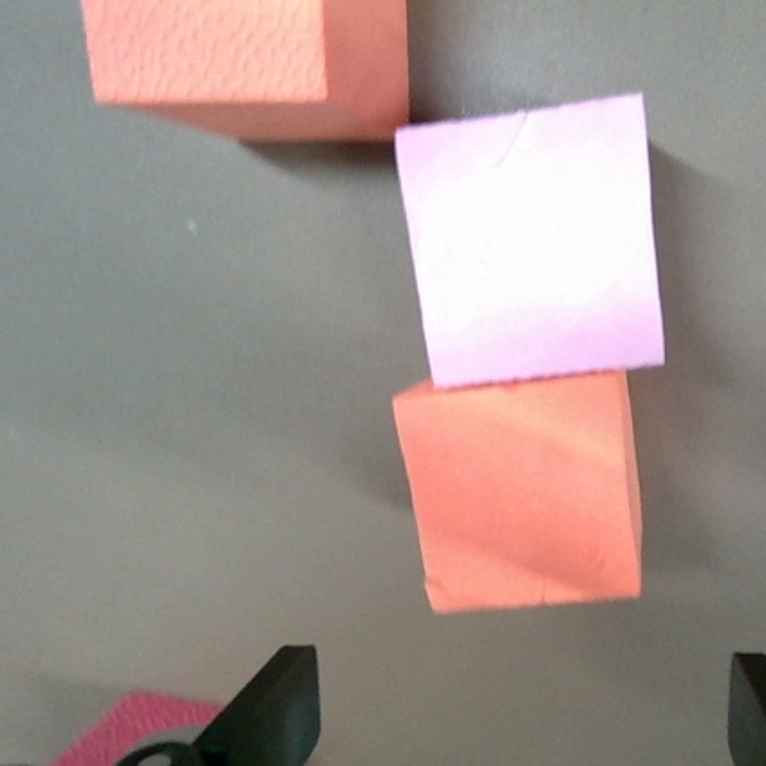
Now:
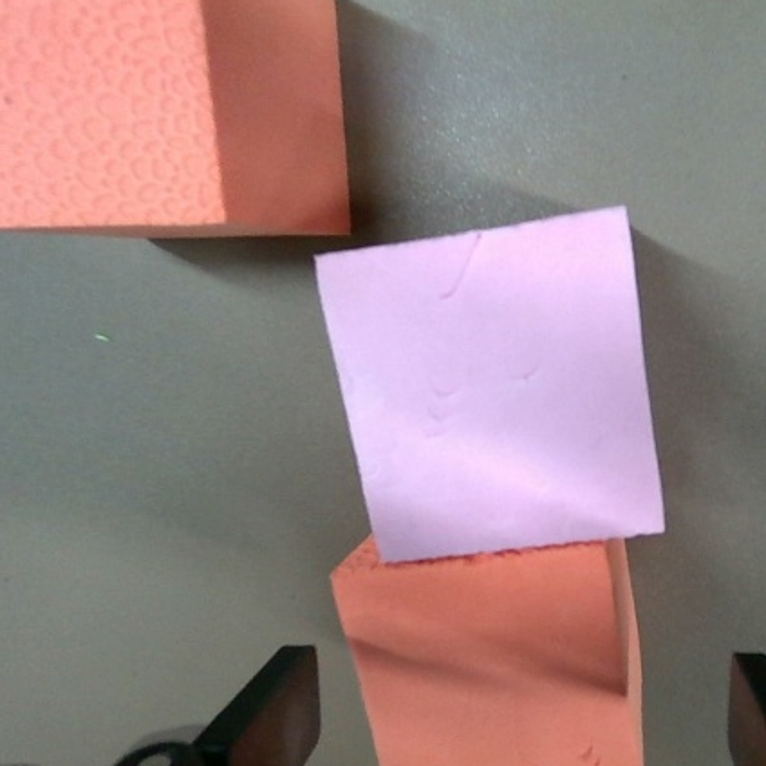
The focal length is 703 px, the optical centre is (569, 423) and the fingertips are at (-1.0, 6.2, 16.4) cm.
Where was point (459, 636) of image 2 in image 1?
[495, 450]
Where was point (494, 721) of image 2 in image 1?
[519, 526]
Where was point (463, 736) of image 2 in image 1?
[494, 538]
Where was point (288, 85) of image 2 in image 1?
out of view
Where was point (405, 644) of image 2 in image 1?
[451, 456]
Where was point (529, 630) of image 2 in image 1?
[552, 446]
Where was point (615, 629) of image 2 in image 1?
[621, 449]
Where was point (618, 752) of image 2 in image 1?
[620, 555]
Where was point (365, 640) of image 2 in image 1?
[419, 454]
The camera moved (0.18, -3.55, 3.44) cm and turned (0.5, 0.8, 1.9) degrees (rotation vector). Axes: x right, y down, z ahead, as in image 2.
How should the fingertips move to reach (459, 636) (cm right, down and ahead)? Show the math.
Match in image 1: (495, 450)
Lens distortion: small
Without the rotation = (495, 450) rotated by (-0.5, -0.8, -1.9) degrees = (486, 459)
Shift in y = 459 − 636 = -177 px
Pixels from centre = 459 − 423 = 36 px
Depth = (focal length × move down − pixels from centre × move ahead) / shift = (703 × (-3.55) − 36 × 3.44) / (-177) = (-2495.65 − 123.84) / (-177) = -2619.49 / (-177) = 14.8 cm
Right of the camera = (x − centre x) × depth / focal length = (459 − 569) × 14.8 / 703 = -2.3 cm
Down from the camera = (y − centre y) × depth / focal length = (636 − 423) × 14.8 / 703 = 4.5 cm
From the fingertips = (right, down, depth) − fingertips = (-2.3, 4.5, 14.8) − (-1.0, 6.2, 16.4) = (-1.3, -1.7, -1.6) cm
Between the fingers? no
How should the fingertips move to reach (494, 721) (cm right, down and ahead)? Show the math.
Match in image 1: (519, 526)
Lens distortion: small
Without the rotation = (519, 526) rotated by (-0.5, -0.8, -1.9) degrees = (513, 534)
Shift in y = 534 − 721 = -187 px
Pixels from centre = 534 − 423 = 111 px
Depth = (focal length × move down − pixels from centre × move ahead) / shift = (703 × (-3.55) − 111 × 3.44) / (-187) = (-2495.65 − 381.84) / (-187) = -2877.49 / (-187) = 15.4 cm
Right of the camera = (x − centre x) × depth / focal length = (494 − 569) × 15.4 / 703 = -1.6 cm
Down from the camera = (y − centre y) × depth / focal length = (721 − 423) × 15.4 / 703 = 6.5 cm
From the fingertips = (right, down, depth) − fingertips = (-1.6, 6.5, 15.4) − (-1.0, 6.2, 16.4) = (-0.6, 0.3, -1.0) cm
Between the fingers? yes
